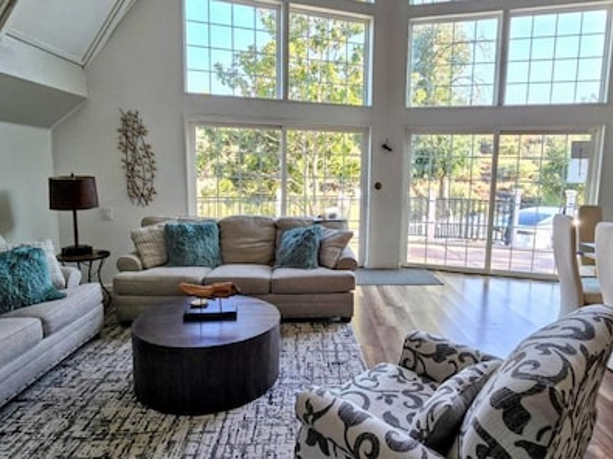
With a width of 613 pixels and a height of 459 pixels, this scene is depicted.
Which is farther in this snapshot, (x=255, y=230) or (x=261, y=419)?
(x=255, y=230)

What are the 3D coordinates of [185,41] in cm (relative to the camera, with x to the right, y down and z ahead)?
(-133, -209, 489)

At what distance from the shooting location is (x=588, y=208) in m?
4.31

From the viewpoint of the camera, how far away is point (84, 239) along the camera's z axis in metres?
4.92

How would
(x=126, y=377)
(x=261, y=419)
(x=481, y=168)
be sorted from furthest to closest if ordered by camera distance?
(x=481, y=168) > (x=126, y=377) > (x=261, y=419)

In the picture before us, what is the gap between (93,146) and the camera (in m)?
4.77

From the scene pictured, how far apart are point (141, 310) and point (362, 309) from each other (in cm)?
199

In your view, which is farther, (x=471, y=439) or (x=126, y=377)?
(x=126, y=377)

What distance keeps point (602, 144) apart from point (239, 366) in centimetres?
488

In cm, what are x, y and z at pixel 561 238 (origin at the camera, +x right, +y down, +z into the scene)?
(183, 6, 301)

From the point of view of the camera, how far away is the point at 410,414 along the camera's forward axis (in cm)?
165

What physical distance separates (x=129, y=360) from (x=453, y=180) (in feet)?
14.2

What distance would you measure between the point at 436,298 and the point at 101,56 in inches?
171

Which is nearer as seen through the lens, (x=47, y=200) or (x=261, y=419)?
(x=261, y=419)

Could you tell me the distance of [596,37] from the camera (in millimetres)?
4861

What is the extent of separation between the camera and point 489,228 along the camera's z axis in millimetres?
5494

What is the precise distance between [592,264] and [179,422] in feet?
12.9

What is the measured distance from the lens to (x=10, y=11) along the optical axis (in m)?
3.15

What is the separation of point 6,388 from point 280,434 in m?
1.52

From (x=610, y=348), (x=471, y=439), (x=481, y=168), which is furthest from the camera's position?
(x=481, y=168)

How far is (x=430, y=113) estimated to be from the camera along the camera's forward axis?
5464 mm

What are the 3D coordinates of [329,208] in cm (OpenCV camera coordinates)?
(31, -27, 566)

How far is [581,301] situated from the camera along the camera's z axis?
9.96 feet
